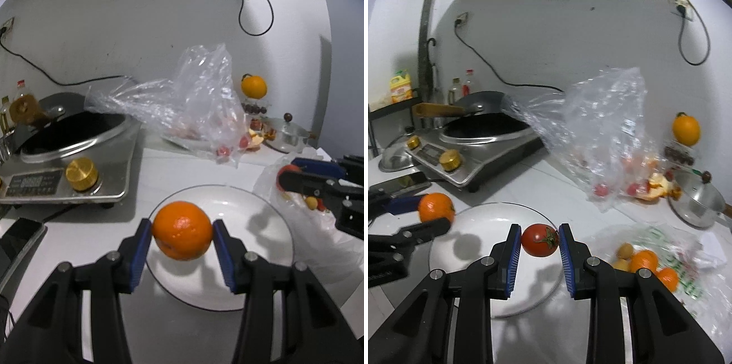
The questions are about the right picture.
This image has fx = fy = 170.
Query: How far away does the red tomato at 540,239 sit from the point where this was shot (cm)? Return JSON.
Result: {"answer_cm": 11.3}
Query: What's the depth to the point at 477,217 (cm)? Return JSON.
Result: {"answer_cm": 24.9}
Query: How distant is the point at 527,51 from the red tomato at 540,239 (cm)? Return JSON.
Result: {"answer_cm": 70.2}
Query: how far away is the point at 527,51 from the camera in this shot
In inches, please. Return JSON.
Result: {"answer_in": 21.1}
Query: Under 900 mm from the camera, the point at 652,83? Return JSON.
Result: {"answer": true}
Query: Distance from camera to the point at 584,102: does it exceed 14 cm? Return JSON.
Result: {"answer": true}
